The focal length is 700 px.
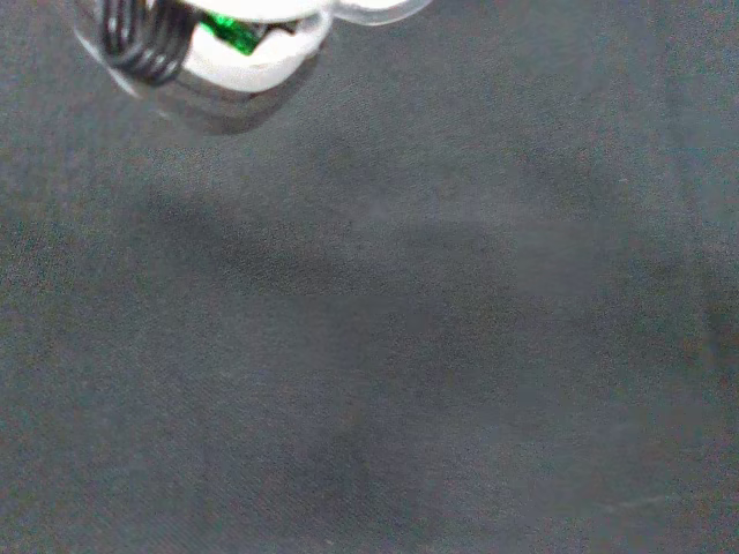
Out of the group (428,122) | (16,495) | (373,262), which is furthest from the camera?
(428,122)

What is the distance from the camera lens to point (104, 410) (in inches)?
5.93

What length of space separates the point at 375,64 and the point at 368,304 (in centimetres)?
7.6

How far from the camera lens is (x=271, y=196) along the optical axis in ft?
0.588

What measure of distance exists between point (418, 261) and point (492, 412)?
41mm

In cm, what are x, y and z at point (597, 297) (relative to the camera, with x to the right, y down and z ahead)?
(5.6, 0.5, 17.7)

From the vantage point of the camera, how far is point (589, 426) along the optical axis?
16.2cm

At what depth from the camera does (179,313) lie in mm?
162

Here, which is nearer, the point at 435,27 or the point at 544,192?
the point at 544,192

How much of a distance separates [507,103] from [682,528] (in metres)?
0.118

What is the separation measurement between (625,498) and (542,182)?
83 millimetres

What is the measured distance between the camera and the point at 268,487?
0.147m

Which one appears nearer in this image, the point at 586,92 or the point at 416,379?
the point at 416,379

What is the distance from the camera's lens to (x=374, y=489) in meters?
0.150

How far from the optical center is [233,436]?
151mm

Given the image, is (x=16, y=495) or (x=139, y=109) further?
(x=139, y=109)

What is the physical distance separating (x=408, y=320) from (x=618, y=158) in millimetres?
80

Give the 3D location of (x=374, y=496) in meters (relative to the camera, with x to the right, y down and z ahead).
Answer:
(0.000, 0.046, 0.149)

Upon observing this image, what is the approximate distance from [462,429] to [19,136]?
0.130 metres

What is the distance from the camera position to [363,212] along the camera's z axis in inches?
7.09

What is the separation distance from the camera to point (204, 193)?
0.177m

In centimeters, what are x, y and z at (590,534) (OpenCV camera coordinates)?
(4.6, 5.5, 15.1)

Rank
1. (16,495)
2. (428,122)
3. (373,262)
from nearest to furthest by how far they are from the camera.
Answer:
(16,495) < (373,262) < (428,122)
